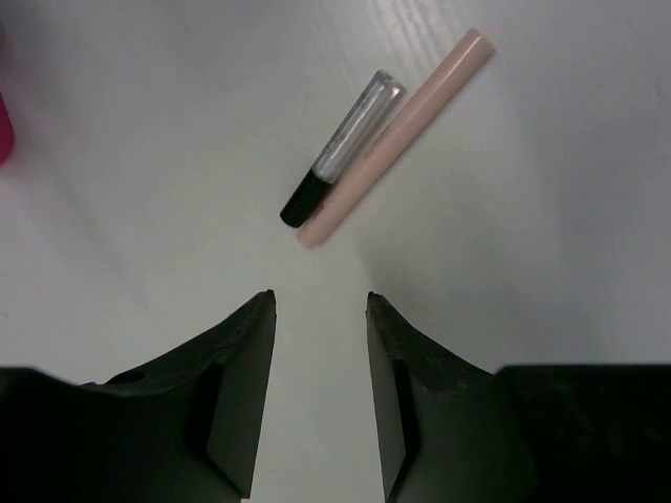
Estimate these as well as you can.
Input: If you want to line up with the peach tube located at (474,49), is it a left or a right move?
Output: right
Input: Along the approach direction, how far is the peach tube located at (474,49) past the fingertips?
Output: around 93 mm
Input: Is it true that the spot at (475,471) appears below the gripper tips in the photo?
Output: yes
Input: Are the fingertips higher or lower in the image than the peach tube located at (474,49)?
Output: lower
